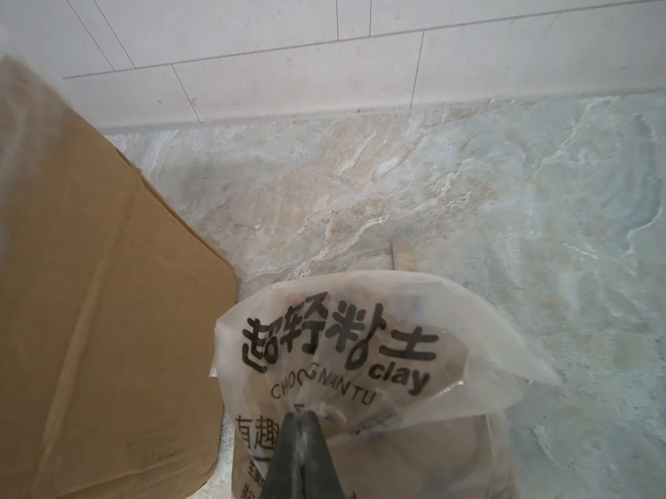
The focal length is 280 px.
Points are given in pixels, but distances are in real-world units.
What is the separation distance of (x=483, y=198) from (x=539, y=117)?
13.0 centimetres

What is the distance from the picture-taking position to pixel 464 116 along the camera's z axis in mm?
386

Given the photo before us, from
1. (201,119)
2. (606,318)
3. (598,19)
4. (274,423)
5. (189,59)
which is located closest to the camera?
(274,423)

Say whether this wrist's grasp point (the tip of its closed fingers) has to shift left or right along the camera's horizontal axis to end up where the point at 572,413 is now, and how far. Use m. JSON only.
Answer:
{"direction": "right", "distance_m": 0.192}

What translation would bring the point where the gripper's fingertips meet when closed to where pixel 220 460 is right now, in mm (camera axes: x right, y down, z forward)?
(-83, 114, 131)

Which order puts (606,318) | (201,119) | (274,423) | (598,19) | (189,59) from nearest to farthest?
(274,423)
(606,318)
(598,19)
(189,59)
(201,119)

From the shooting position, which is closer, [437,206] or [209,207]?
[437,206]

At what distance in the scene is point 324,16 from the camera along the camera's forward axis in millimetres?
345

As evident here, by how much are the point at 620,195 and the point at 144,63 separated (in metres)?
0.588

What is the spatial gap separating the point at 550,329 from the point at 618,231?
0.383 ft

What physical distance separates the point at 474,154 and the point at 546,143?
2.87 inches

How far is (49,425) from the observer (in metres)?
0.090

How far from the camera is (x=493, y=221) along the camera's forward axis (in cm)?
31.3

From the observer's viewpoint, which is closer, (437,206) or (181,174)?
(437,206)

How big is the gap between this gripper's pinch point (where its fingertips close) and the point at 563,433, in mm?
239

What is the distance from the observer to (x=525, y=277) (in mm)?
284

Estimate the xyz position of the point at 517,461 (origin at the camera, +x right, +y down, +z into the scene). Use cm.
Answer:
(13.4, 14.6, 21.7)

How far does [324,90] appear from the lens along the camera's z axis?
41.4 centimetres

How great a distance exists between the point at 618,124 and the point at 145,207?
1.548 feet

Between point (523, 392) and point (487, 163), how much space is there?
22.5cm

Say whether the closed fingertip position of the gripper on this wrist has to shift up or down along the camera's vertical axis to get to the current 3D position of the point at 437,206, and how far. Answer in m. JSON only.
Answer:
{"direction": "up", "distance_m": 0.098}

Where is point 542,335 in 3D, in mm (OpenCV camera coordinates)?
(173, 69, 259)

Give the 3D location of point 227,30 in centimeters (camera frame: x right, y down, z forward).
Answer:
(-13.5, -25.7, 35.7)

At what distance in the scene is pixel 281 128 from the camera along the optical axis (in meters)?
0.409

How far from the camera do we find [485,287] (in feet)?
0.921

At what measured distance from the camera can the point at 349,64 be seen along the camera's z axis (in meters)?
0.387
